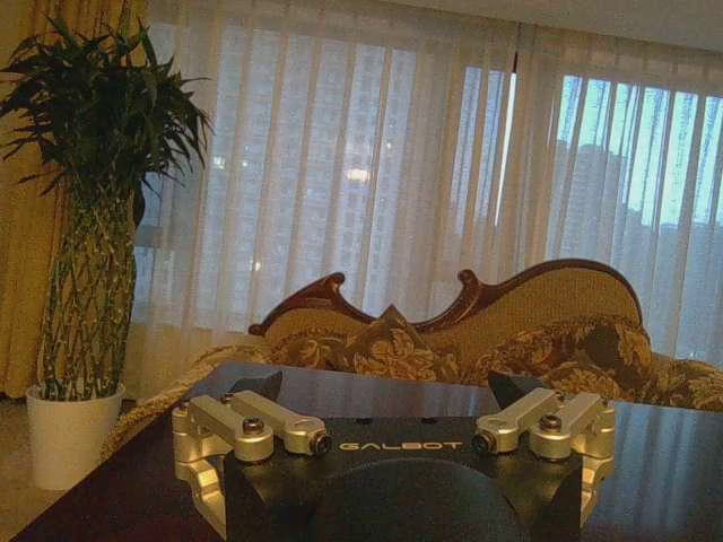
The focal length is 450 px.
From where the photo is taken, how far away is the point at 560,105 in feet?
8.365

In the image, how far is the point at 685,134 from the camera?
2.579 m

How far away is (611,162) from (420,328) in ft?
5.382

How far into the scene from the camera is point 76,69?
1.550m

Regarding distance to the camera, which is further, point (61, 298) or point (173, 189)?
point (173, 189)

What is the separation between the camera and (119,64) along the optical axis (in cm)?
158.8

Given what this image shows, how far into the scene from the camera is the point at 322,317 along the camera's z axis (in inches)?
71.68

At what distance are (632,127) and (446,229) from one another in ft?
4.098

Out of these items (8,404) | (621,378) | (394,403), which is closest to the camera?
(394,403)

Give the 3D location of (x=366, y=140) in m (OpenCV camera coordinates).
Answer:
(0.016, -0.764, 2.483)

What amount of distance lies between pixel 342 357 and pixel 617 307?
47.47 inches

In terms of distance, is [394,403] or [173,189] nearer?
[394,403]

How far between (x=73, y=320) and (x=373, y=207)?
1.529 m

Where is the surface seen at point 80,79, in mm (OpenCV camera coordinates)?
(-994, -694, 1546)

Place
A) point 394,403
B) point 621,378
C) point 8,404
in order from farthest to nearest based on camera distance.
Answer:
1. point 8,404
2. point 621,378
3. point 394,403

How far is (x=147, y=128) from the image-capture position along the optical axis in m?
1.613

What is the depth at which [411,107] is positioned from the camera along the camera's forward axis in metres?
2.484

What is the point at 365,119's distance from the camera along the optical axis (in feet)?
8.123

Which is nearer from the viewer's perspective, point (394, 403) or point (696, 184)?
point (394, 403)

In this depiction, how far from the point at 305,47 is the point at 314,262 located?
1.186 m

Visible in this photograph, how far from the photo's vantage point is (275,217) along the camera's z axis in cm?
248.1

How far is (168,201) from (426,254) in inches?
57.76

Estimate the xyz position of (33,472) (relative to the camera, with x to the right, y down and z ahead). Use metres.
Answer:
(-1.294, 0.766, 1.727)
